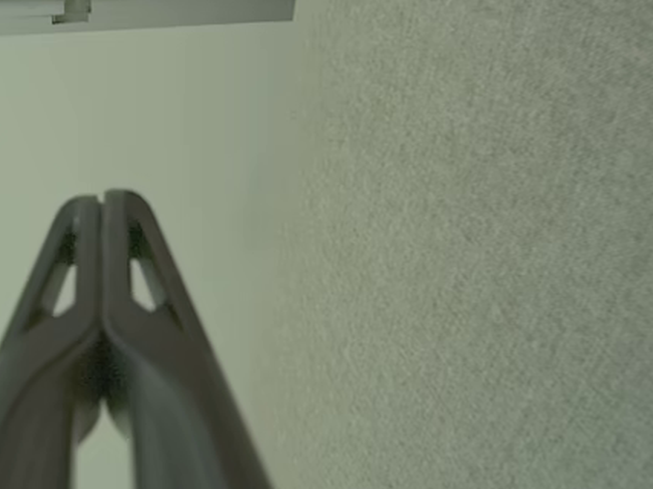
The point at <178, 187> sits 0.853 meters from the camera.
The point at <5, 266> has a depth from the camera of 0.850 meters.
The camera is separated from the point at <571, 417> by 0.226 meters.
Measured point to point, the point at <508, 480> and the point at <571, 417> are 0.039 meters apart.
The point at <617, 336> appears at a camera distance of 0.207 meters.
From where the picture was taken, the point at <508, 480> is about 0.255 meters away.
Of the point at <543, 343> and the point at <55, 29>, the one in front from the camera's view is the point at <543, 343>.
